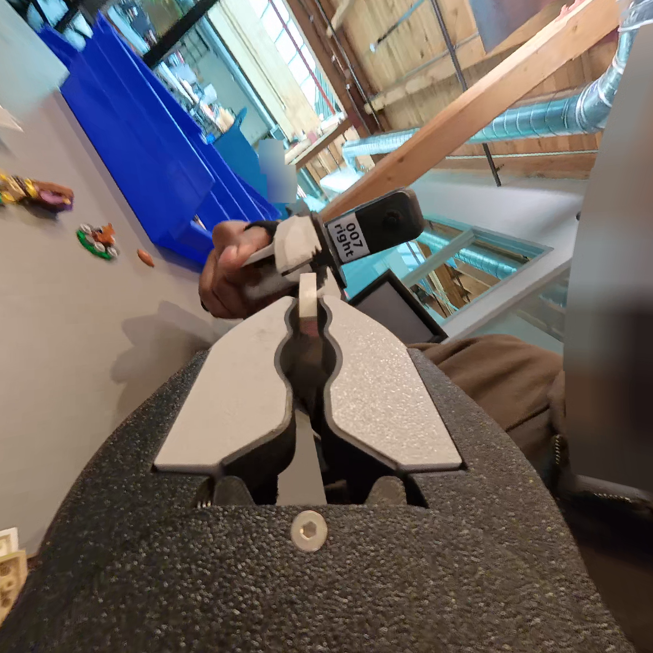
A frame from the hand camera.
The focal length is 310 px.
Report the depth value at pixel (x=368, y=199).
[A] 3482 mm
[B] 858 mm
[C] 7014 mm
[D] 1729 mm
[D]
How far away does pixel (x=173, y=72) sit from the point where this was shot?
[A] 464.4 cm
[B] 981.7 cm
[A]
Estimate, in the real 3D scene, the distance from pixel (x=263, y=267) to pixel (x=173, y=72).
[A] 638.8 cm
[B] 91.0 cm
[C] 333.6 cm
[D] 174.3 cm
[A]
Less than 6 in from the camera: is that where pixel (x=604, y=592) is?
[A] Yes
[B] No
[B]
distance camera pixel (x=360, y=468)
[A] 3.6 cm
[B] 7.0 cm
[B]
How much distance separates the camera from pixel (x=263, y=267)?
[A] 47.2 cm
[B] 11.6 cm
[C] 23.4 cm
[C]
